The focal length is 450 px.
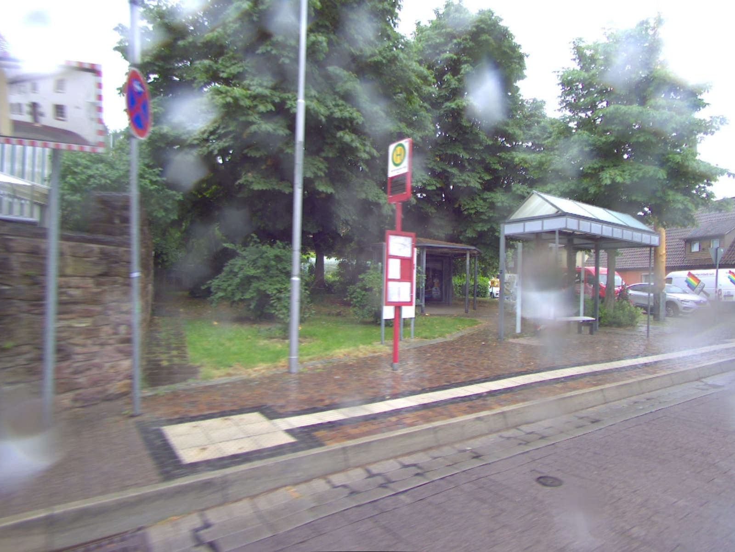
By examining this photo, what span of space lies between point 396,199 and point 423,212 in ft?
61.8

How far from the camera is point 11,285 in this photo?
154 inches

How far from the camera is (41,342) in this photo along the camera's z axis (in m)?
3.99

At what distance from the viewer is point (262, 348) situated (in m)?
7.61

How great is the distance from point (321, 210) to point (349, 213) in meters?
5.07

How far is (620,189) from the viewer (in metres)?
14.2

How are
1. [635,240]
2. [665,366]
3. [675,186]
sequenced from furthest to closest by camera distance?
[675,186], [635,240], [665,366]

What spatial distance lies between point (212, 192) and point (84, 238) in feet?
19.8

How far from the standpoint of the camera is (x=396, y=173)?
6.78m

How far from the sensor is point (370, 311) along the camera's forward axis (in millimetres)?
12626

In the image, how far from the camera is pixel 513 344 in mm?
8892

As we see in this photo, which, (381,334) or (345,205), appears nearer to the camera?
(381,334)

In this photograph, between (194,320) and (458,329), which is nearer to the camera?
(194,320)

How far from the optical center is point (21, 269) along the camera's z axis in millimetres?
3983

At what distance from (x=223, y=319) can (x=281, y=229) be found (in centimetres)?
561

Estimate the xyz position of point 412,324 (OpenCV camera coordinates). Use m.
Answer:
(1.16, 1.19, 11.60)

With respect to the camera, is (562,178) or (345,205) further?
(345,205)

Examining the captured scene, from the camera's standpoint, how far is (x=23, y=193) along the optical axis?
1231 cm

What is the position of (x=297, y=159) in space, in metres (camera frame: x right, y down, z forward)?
(-0.99, -1.58, 6.40)

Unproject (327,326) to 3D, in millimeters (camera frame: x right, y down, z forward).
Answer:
(-895, 1091, 10132)

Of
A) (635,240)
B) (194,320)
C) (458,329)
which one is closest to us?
(194,320)

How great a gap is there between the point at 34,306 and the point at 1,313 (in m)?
0.26

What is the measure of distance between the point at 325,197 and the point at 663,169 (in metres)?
10.5
